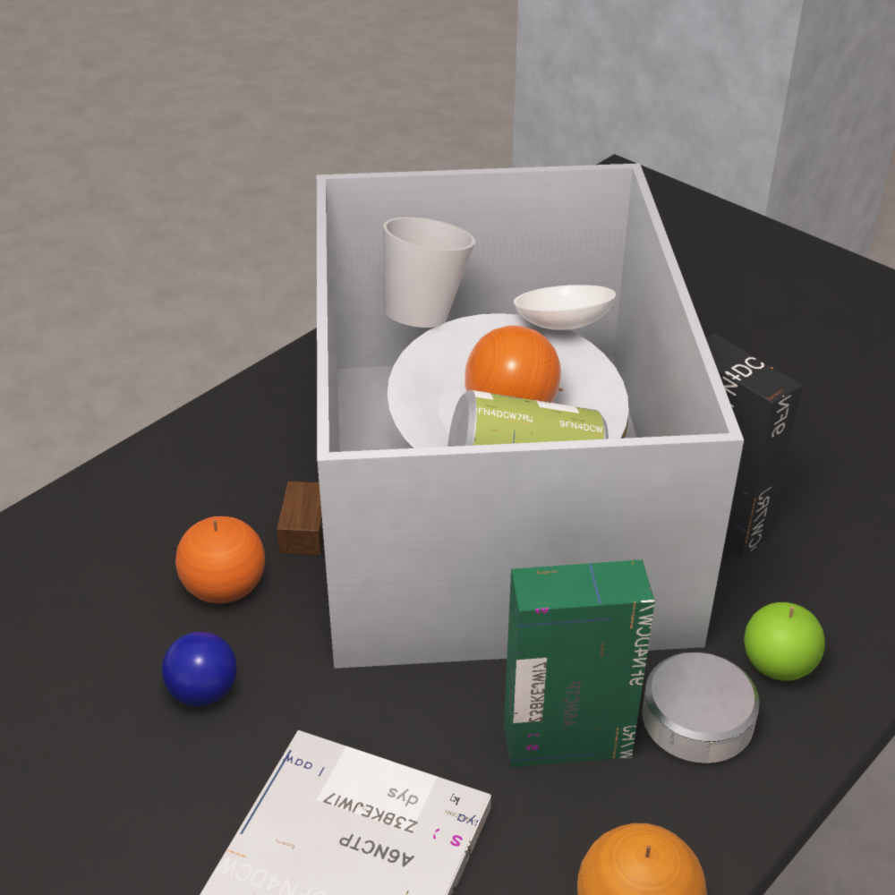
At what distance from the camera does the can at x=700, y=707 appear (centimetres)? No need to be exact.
approximately 100 cm
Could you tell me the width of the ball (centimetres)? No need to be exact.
approximately 6 cm
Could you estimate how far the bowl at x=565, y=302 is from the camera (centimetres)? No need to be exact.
approximately 122 cm
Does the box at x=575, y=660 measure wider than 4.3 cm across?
yes
